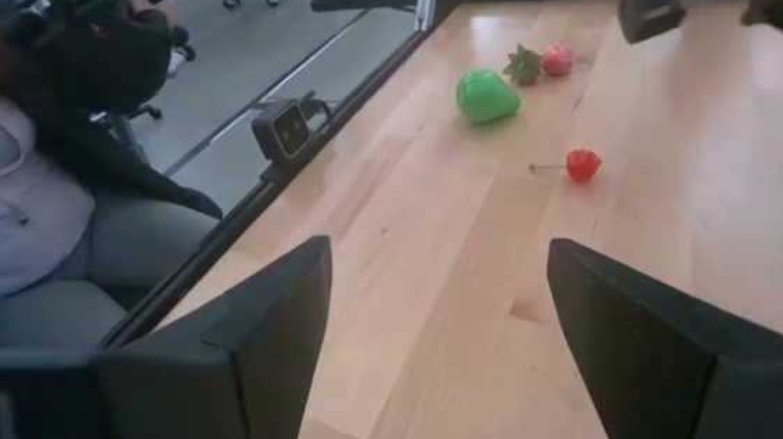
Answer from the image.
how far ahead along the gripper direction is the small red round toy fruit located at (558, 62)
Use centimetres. 40.4 cm
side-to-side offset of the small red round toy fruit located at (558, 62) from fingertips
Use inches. right 6.1 in
